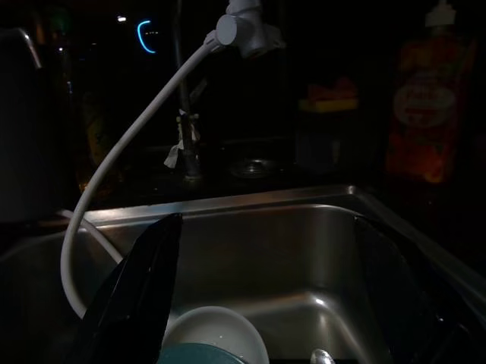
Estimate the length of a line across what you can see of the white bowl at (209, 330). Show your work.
Actual size ≈ 12.1 cm
Opposite edges: (172, 325), (262, 339)
Size in pixels = √((262 - 172)² + (339 - 325)²) = 91 px
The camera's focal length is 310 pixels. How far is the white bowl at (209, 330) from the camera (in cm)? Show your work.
Depth = focal length · actual size / size in pixels = 310 · 12.1 / 91 = 41.2 cm
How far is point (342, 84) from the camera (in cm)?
50.2
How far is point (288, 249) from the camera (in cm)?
48.8
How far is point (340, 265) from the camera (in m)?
0.468
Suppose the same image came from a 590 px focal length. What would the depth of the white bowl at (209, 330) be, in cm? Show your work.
Depth = focal length · actual size / size in pixels = 590 · 12.1 / 91 = 78.5 cm
